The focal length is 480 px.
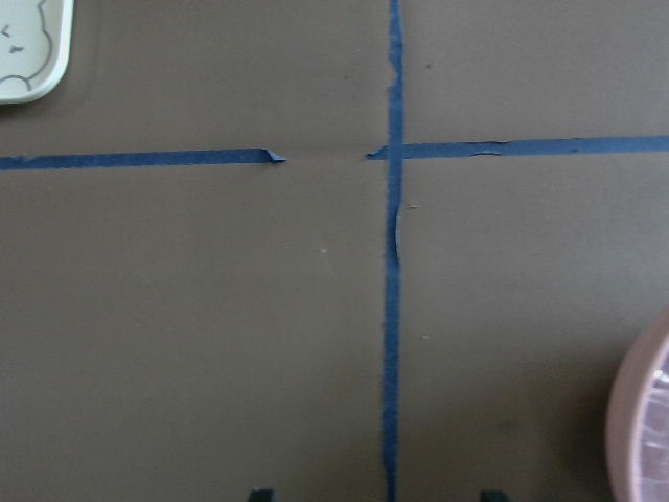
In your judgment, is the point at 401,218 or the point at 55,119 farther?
the point at 55,119

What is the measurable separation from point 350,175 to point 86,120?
196 mm

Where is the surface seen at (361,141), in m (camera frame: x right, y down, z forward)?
(0.017, -0.072, 0.322)

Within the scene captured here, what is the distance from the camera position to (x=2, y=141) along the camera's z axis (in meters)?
0.35

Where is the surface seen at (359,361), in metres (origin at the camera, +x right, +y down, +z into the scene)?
(0.015, 0.071, 0.306)

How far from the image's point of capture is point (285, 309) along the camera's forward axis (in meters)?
0.32

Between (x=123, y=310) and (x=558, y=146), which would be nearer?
(x=558, y=146)

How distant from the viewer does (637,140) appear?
302mm

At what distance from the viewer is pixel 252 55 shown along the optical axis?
0.34m

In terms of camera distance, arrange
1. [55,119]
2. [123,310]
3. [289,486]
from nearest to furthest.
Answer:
[289,486] < [123,310] < [55,119]

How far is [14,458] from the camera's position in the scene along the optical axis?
32.4cm

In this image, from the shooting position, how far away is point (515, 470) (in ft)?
0.95

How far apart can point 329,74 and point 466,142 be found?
10.3 centimetres

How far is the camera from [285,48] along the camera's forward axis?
0.34 m

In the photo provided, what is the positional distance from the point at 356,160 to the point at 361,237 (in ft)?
0.17

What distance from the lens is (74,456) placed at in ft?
1.05

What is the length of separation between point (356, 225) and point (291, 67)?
0.12 metres

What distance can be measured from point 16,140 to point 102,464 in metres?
0.24

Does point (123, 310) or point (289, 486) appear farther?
point (123, 310)

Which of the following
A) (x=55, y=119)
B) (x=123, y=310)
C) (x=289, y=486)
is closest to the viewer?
(x=289, y=486)

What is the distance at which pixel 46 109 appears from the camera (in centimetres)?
35.1

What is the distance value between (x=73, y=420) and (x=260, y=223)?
18.2 centimetres

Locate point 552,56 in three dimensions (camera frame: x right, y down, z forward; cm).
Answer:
(14.1, -12.5, 31.4)
